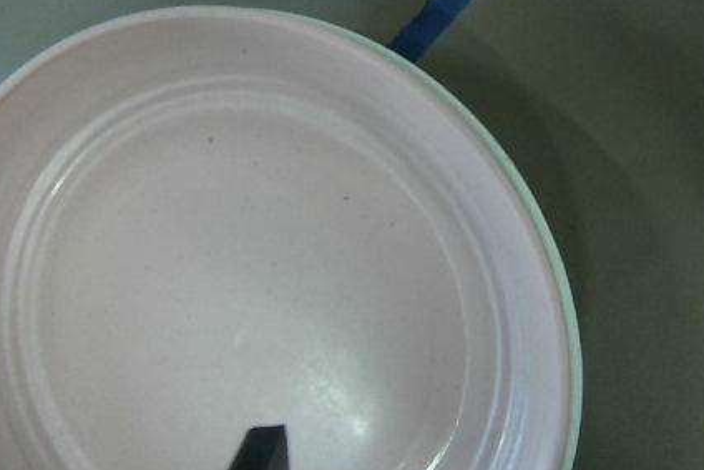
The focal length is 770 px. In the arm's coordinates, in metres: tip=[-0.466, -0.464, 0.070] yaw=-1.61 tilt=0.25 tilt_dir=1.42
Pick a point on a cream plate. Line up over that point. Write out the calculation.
Cream plate: pixel (216, 223)
Where the gripper would land: (537, 357)
Error right in the picture: about -0.104 m
Error up in the picture: about 0.034 m
Picture right, in the arm's axes = (cos(yaw), sin(yaw)) = (cos(-1.61), sin(-1.61)) = (-0.039, -0.999)
Picture up, in the arm's axes = (-sin(yaw), cos(yaw)) = (0.999, -0.039)
Move = error right * picture right + error up * picture up = -0.104 * (-0.039, -0.999) + 0.034 * (0.999, -0.039) = (0.038, 0.103) m
Goal = tip + move = (-0.466, -0.464) + (0.038, 0.103) = (-0.428, -0.361) m
Length of the move = sqrt(0.038^2 + 0.103^2) = 0.110 m
Lined up already (within 0.02 m)? 0.110 >= 0.02, so no
